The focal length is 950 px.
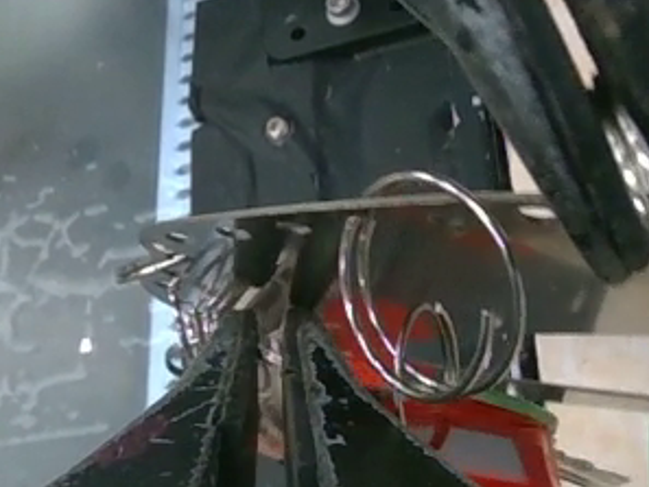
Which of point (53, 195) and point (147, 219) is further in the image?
point (53, 195)

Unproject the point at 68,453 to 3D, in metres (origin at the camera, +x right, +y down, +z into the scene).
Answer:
(-0.089, 0.073, 0.330)

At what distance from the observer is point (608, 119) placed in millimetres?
70

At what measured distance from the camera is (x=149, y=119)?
15.02 inches

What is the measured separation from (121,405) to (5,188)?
12.1 centimetres

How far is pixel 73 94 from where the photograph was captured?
1.326 ft

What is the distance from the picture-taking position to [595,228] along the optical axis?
73mm

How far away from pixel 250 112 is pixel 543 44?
29.8cm

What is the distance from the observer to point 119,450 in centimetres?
9.1

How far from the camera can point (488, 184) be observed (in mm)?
316

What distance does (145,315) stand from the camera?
341mm

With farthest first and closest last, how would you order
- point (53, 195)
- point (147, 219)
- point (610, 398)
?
point (53, 195) > point (147, 219) > point (610, 398)

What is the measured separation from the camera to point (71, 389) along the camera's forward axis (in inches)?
13.40

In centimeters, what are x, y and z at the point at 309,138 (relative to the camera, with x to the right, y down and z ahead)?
(-0.6, -3.9, 34.6)

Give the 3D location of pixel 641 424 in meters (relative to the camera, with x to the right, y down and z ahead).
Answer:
(0.088, 0.050, 0.267)

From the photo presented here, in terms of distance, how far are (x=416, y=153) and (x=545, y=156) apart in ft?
0.857

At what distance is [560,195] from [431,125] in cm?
26.5

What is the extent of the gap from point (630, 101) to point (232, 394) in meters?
0.057

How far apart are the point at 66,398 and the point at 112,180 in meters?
0.089

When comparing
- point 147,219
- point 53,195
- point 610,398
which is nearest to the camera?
point 610,398

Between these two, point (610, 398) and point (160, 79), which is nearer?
point (610, 398)

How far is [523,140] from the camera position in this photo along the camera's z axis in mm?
71
